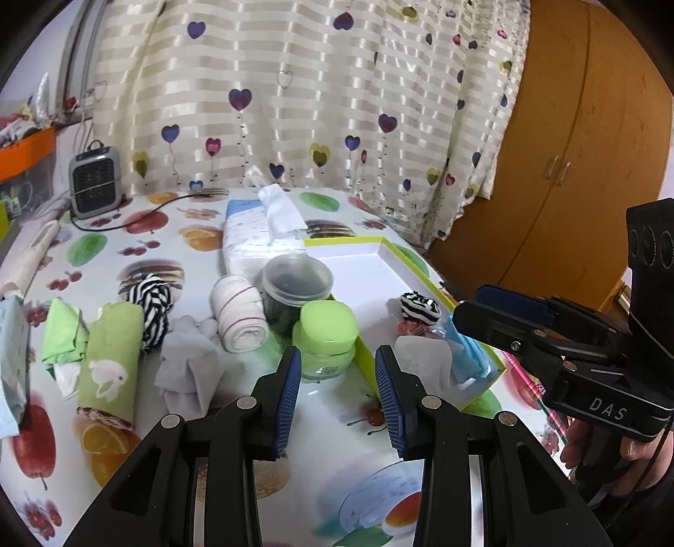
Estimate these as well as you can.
Query: Distance from the spot at (140, 383) to the spot at (370, 245)?
1: 36.7 cm 2: 57.8 cm 3: 23.3 cm 4: 14.8 cm
Result: 1
Query: Which is farther from the spot the photo was taken from, the spot at (140, 383) or the spot at (418, 421)?
1: the spot at (418, 421) 2: the spot at (140, 383)
Result: 2
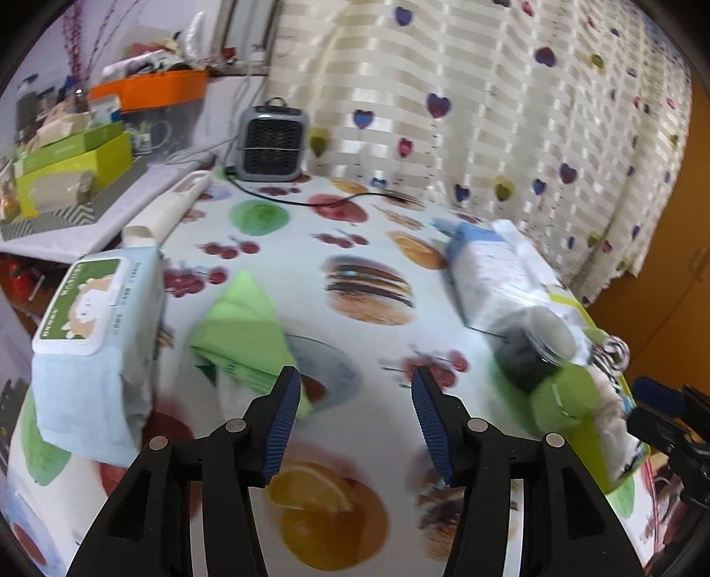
Query: Distance from the spot at (263, 436) to the spot at (432, 322)?
1: 22.1 cm 2: 12.0 cm
Result: 1
Query: Which is farther from the spot the photo was taken from, the spot at (338, 245) or the spot at (565, 271)?
1: the spot at (565, 271) 2: the spot at (338, 245)
Result: 1
